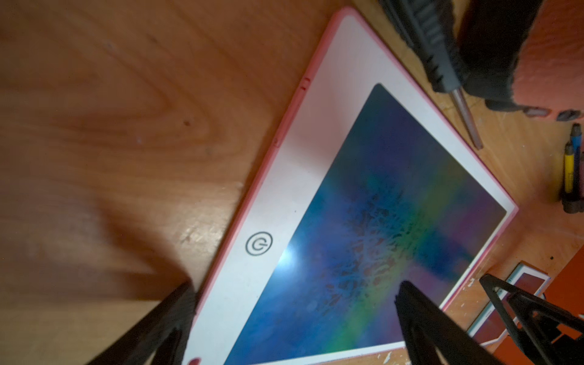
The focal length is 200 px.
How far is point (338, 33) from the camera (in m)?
0.075
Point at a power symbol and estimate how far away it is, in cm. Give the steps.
Pixel: (259, 243)
Edges: (245, 250), (272, 237)
Size in the image = √((272 − 245)² + (250 − 237)²) = 30 px
Physical size ≈ 1.4 cm
Depth = focal length × physical size ÷ size in the image = 200 × 1.4 ÷ 30 = 9.3 cm
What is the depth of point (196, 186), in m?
0.077
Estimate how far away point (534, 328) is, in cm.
20.5
